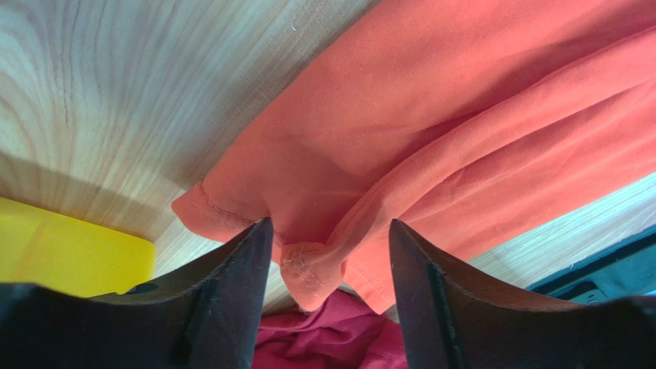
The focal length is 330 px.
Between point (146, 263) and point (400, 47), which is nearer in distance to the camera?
point (400, 47)

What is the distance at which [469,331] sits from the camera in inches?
2.67

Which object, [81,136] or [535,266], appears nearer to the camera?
[81,136]

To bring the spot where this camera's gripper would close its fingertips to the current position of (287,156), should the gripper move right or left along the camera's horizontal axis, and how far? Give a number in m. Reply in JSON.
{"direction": "left", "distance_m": 0.019}

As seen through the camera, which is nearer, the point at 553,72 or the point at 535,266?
the point at 553,72

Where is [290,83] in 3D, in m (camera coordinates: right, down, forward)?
(-0.016, -0.040, 0.128)

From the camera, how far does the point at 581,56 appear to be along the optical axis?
0.13m

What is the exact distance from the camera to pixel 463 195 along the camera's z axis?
0.17 metres

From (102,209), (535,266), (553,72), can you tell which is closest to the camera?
(553,72)

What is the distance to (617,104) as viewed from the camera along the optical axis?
149 millimetres

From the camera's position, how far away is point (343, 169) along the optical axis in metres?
0.15

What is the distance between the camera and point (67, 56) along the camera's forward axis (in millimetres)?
108

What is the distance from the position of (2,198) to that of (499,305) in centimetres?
18.5

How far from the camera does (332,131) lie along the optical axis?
0.456 feet

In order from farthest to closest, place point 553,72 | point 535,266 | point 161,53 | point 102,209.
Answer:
1. point 535,266
2. point 102,209
3. point 553,72
4. point 161,53

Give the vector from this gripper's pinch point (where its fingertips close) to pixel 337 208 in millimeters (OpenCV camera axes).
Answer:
(3, -9, 16)

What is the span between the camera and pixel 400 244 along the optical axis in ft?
0.44

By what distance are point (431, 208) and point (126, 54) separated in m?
0.14

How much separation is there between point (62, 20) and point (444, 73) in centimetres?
12.9

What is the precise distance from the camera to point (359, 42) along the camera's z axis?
0.12 meters

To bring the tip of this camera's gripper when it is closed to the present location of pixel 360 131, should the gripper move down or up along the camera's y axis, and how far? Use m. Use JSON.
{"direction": "up", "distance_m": 0.043}

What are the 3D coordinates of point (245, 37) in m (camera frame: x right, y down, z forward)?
(-0.030, -0.052, 0.114)

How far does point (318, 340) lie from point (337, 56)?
0.730 feet

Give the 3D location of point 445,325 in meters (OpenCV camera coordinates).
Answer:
(0.028, 0.034, 0.082)

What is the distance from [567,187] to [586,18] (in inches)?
4.08

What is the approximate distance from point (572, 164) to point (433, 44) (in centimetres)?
11.6

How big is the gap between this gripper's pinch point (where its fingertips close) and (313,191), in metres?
0.02
